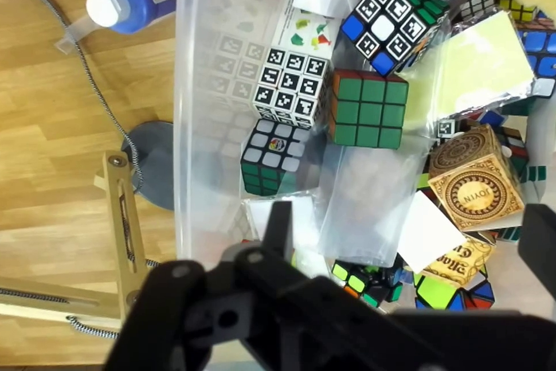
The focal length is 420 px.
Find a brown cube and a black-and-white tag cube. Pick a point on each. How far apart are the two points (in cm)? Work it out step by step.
Brown cube: at (472, 182), depth ≈ 33.5 cm
Black-and-white tag cube: at (276, 54), depth ≈ 37.2 cm
Gap in the image plane ≈ 19.6 cm
Depth gap = 37.2 - 33.5 = 3.7 cm
Total distance = sqrt(gap in the image plane^2 + depth gap^2) = sqrt(19.6^2 + 3.7^2) = 19.9 cm
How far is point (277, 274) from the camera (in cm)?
10.8
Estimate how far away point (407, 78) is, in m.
0.377
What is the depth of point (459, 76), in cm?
35.9
